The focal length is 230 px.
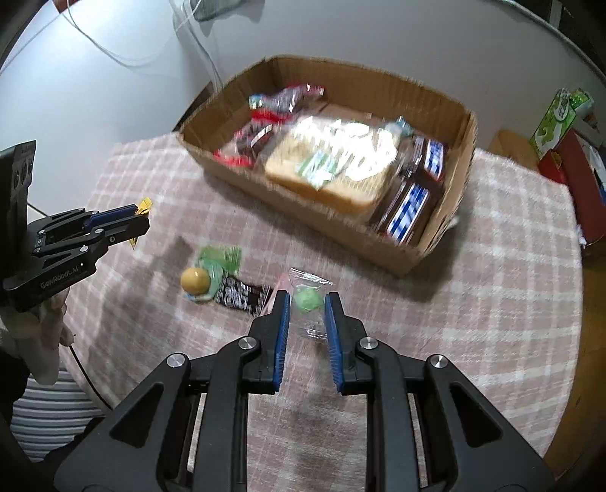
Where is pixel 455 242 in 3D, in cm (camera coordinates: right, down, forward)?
(13.2, 0.2, 17.3)

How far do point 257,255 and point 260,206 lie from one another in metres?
0.049

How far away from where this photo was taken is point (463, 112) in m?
0.157

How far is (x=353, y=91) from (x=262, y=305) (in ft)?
0.795

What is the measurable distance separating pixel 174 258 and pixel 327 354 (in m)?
0.177

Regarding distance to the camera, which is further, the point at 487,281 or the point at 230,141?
the point at 230,141

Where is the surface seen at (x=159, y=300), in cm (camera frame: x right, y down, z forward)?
(-15.0, 6.4, 20.4)

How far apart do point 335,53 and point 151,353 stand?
2.341 ft

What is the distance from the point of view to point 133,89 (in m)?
0.357

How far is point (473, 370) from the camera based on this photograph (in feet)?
0.428

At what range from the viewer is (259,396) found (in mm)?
155

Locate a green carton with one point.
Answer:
(557, 114)

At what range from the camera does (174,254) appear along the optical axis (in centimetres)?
22.1

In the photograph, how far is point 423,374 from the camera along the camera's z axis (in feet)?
0.200

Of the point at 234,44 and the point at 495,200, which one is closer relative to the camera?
the point at 495,200

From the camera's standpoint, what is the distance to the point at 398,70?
1.518 ft

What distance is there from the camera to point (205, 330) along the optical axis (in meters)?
0.185

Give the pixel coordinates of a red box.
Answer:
[572, 182]

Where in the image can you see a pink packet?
[282,282]

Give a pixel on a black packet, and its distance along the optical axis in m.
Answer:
(242,297), 0.182 m

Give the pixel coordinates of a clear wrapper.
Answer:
(310,303)

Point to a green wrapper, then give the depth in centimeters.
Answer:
[217,274], 19.4 centimeters

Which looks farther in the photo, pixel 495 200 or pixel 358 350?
pixel 495 200
